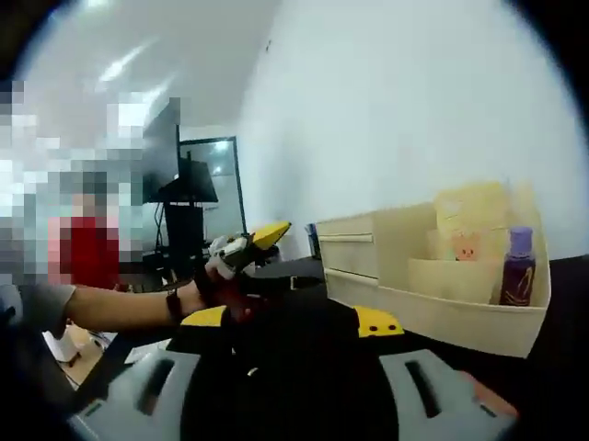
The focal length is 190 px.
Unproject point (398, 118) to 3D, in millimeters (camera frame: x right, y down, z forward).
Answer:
(276, -271, 408)

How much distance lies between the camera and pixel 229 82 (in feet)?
5.022

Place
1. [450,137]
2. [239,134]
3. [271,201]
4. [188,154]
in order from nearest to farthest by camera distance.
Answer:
[450,137] < [188,154] < [271,201] < [239,134]

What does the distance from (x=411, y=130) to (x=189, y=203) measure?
1162mm

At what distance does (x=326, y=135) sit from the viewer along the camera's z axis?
2.353 ft

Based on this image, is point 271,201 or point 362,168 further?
point 271,201

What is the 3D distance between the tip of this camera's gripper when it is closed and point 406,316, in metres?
0.141

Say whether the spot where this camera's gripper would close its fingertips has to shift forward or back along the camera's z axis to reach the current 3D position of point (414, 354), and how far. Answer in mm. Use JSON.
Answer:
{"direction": "back", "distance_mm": 78}

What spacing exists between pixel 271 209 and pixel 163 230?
826mm

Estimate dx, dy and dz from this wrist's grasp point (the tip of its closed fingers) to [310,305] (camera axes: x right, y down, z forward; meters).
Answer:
(0.019, 0.098, 0.197)

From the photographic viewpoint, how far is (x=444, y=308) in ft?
0.431

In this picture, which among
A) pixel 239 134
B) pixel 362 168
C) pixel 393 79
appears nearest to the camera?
pixel 393 79

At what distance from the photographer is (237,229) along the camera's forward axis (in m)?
2.528

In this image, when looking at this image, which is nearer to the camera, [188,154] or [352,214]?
[352,214]

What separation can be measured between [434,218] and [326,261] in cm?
21.3

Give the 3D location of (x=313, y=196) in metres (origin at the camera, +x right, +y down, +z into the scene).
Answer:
(0.091, -0.111, 0.890)

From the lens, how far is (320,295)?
1.210 ft

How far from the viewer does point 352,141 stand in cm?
59.4

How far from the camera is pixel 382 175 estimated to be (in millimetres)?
508

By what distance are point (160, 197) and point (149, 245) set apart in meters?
1.825

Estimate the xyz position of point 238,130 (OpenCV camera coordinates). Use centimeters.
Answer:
(-69.9, -114.0, 222.5)

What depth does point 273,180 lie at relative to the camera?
134.2cm

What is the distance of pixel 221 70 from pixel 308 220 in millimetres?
1635

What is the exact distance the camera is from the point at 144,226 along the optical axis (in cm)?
203.9

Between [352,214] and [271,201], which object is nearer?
[352,214]

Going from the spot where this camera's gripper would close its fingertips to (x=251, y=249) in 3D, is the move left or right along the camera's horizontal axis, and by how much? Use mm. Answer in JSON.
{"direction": "left", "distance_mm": 66}

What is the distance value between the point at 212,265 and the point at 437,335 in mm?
303
